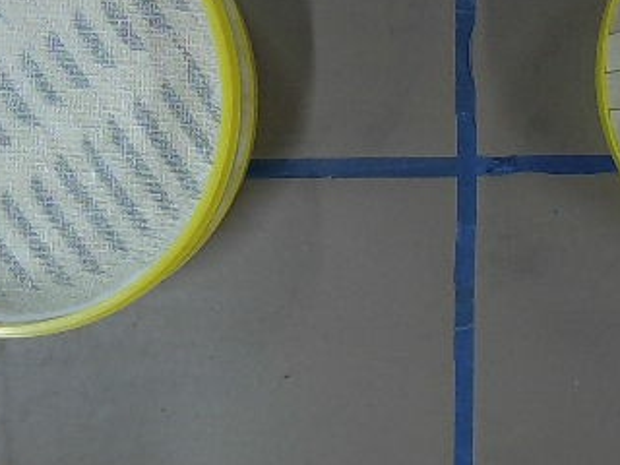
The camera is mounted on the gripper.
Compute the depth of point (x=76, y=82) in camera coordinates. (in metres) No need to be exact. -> 0.43 m.
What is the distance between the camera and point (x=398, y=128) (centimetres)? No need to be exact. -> 45 cm.
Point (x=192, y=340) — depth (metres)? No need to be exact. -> 0.48 m.
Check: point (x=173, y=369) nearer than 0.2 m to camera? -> No.
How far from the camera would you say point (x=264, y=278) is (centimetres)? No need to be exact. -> 47 cm.
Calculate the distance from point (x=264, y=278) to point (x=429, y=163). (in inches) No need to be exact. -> 4 in.
